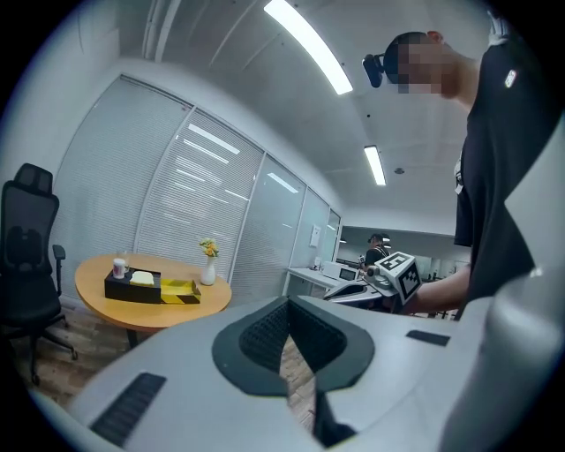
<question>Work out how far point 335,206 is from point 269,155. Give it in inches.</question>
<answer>The vector from point 335,206 to point 269,155 has a length of 90.1 inches.</answer>
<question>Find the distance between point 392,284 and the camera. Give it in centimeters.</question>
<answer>Relative to the camera, point 392,284 sits at a depth of 19.3 centimeters.</answer>
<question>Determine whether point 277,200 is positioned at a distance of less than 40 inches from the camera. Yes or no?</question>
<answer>no</answer>
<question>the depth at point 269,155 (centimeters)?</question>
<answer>Seen from the camera, point 269,155 lies at a depth of 186.1 centimeters.</answer>
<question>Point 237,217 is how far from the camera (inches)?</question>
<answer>Point 237,217 appears at a camera distance of 63.3 inches.</answer>
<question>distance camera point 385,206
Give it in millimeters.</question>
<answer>Point 385,206 has a depth from the camera of 3043 millimeters.</answer>
